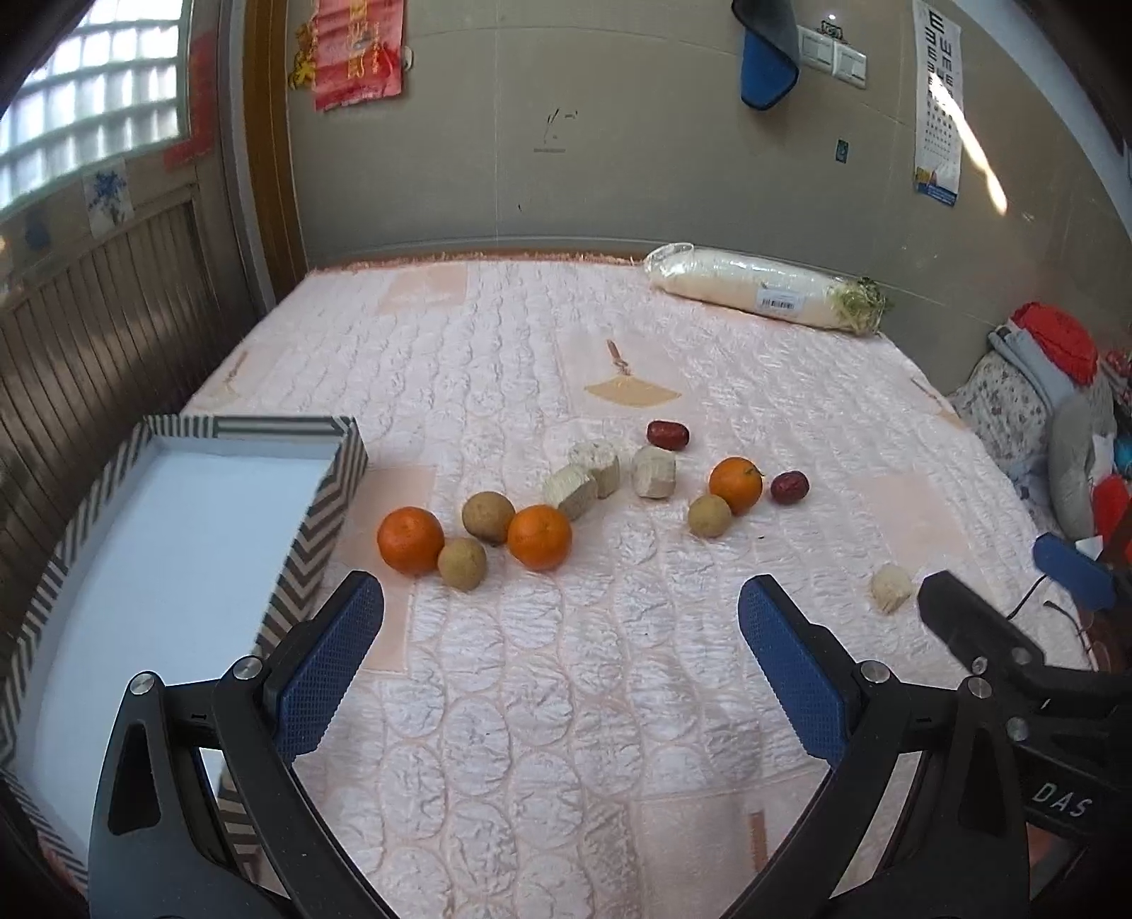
**Question:** In image pixels, stepping by dx = x of the orange at (411, 539) minus x of the red date moves you which way, right or left?
**Answer:** Left.

**Question:** To push the red date closer to the orange at (411, 539), which way in the camera image should the gripper shove it, right or left?
**Answer:** Left.

